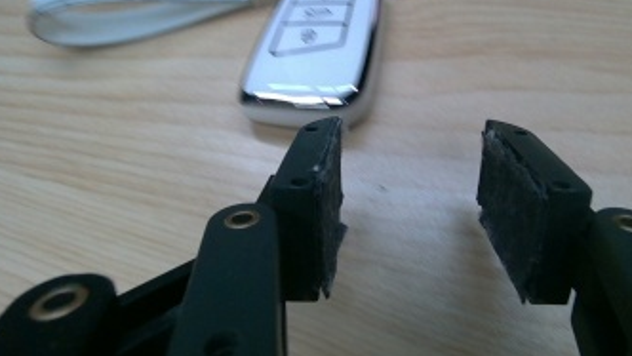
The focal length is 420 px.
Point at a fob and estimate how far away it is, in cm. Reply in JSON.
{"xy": [309, 73], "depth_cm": 12.6}
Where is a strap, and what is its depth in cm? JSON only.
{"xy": [134, 10], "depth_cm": 16.3}
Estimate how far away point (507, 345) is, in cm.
10.2
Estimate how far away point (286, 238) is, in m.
0.073
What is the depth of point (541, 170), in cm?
7.4
